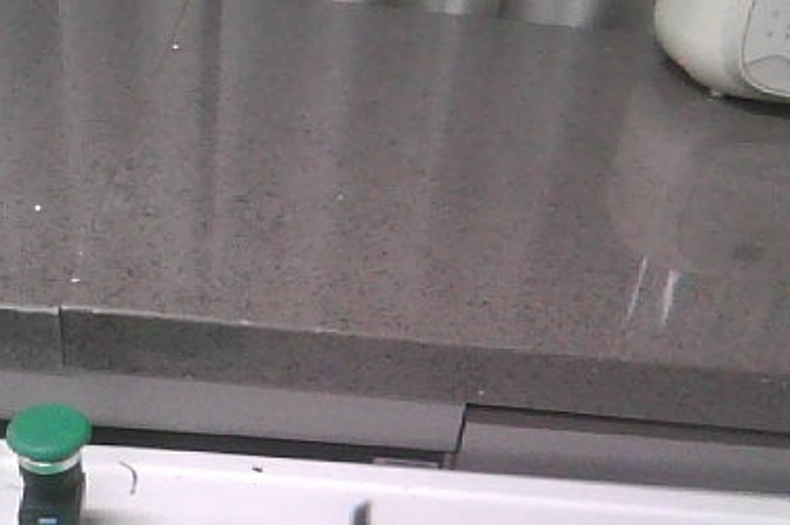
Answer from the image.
Not the length, the width: how wide is the green button at (x=45, y=433)? Say it as you would aloud.
Answer: four centimetres
